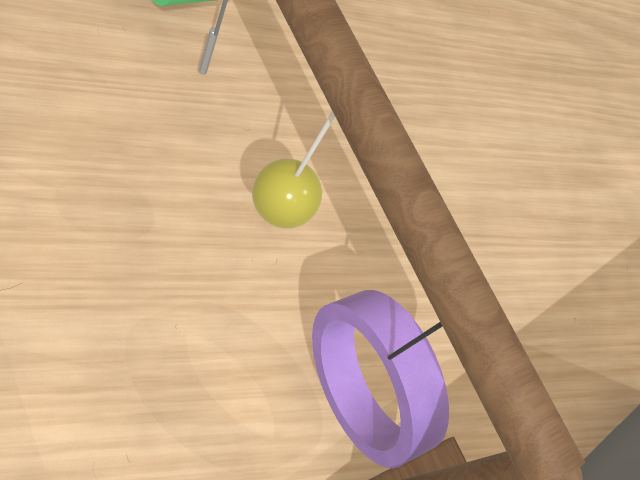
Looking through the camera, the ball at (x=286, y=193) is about 37.0 centimeters away.
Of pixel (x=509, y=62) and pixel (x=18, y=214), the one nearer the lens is pixel (x=18, y=214).
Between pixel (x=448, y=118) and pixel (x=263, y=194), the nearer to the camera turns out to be pixel (x=263, y=194).
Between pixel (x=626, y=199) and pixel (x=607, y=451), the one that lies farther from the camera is pixel (x=626, y=199).
